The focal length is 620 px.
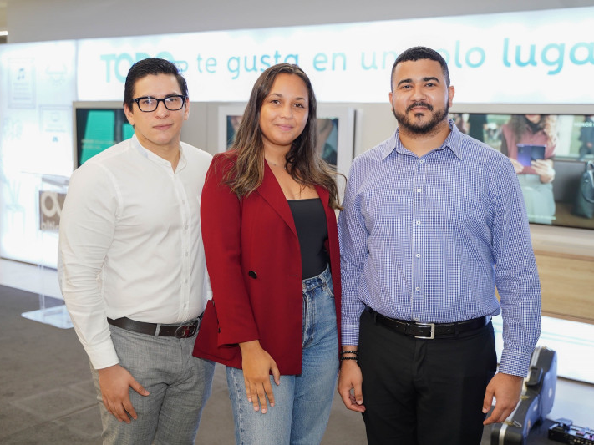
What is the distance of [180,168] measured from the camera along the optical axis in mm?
2097

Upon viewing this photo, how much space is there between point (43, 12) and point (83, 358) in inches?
205

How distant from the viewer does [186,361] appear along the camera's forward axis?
2.05 metres

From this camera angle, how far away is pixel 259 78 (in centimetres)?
199

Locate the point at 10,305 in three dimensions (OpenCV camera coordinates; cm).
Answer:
(-290, 84, 623)

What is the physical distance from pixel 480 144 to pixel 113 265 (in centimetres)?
127

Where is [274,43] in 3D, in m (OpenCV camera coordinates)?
(-0.22, -1.76, 6.12)

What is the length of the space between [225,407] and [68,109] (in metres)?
5.34

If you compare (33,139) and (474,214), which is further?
(33,139)

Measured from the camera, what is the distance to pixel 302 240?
1.95m

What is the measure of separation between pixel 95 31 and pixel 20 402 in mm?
5041

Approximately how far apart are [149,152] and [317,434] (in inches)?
42.6

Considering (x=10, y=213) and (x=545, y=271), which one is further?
(x=10, y=213)

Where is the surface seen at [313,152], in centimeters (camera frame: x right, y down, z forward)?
(6, -24, 213)

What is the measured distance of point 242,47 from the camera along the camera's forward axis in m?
6.34

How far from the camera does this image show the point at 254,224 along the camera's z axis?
6.16 feet

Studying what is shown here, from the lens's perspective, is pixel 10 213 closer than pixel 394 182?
No

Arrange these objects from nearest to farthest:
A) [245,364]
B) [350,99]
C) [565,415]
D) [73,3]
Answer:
[245,364]
[565,415]
[350,99]
[73,3]

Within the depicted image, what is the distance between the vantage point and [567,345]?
5.10m

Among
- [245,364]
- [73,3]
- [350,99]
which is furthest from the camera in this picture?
[73,3]

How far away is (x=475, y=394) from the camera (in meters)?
2.02

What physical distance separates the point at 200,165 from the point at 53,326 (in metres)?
4.01

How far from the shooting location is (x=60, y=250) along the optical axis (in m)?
1.97
